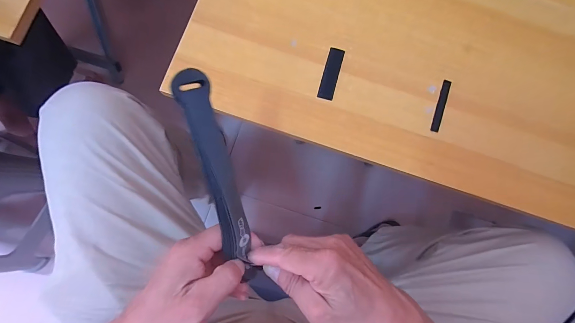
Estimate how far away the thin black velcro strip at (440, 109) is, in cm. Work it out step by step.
Edges: (447, 80), (433, 131)
Physical size ≈ 6.7 cm
Apparent size = √((447 - 433)² + (131 - 80)²) = 53 px
Focal length ≈ 270 px
Depth = focal length × physical size / apparent size = 270 × 6.7 / 53 = 34.1 cm
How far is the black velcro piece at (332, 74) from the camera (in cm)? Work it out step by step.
Edges: (337, 48), (323, 99)
Physical size ≈ 6.6 cm
Apparent size = √((337 - 323)² + (99 - 48)²) = 53 px
Depth = focal length × physical size / apparent size = 270 × 6.6 / 53 = 33.6 cm
